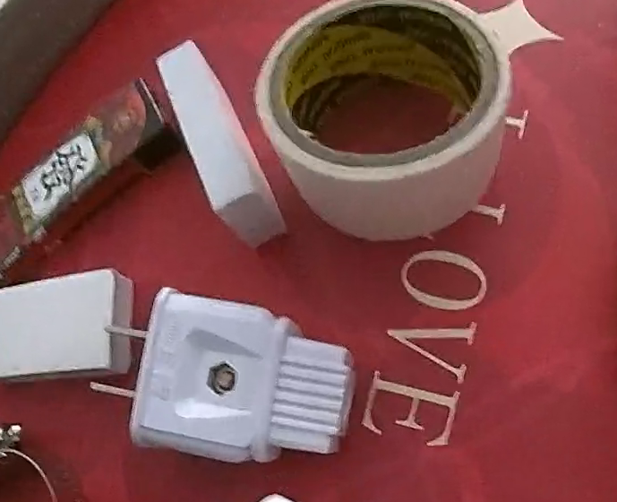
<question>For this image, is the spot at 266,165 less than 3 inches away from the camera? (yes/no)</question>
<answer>No</answer>
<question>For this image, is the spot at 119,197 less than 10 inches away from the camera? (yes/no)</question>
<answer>Yes</answer>
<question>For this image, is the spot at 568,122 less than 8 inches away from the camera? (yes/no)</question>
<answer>Yes</answer>
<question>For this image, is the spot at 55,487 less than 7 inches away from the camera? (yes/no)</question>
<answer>Yes</answer>
